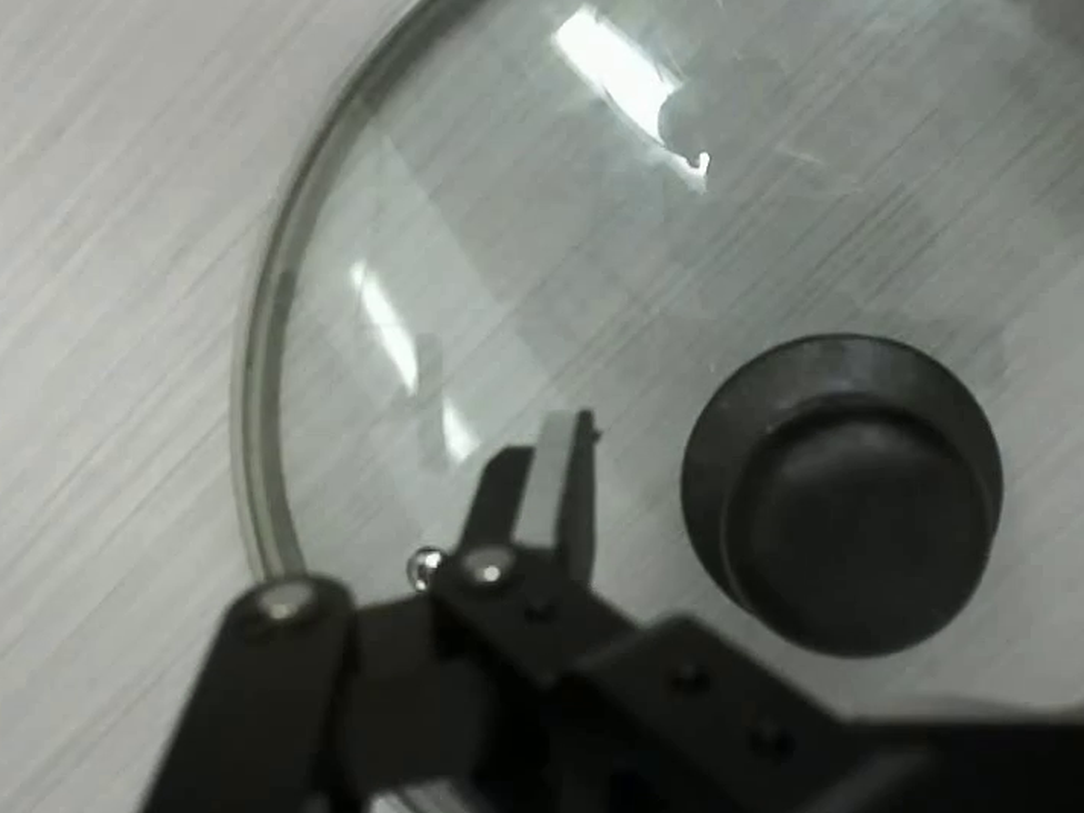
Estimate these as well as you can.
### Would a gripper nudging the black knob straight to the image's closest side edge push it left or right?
right

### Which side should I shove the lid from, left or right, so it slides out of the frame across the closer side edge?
left

